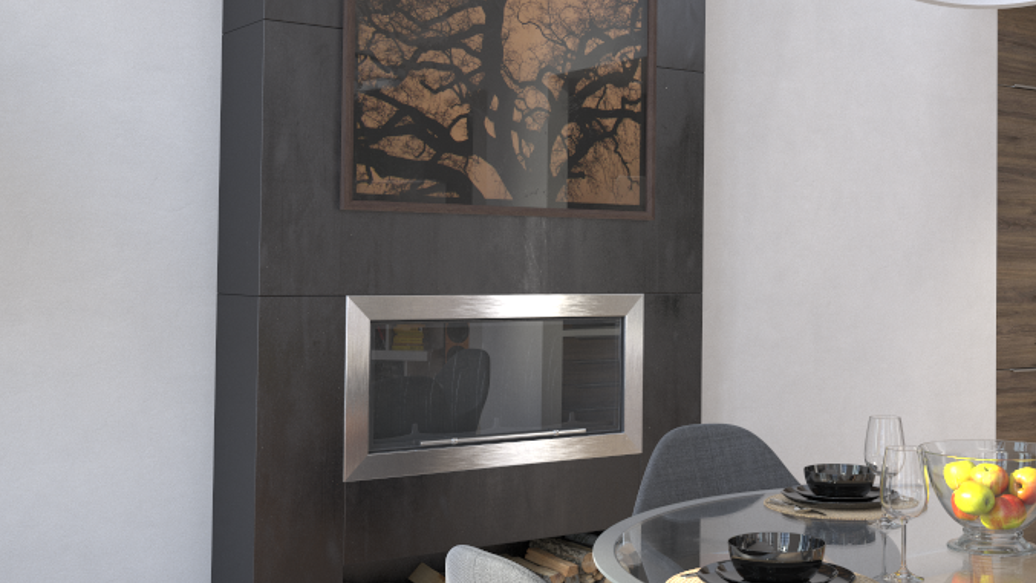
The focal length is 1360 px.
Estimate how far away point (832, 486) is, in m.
2.967
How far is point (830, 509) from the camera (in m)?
2.995
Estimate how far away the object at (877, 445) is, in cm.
275.3
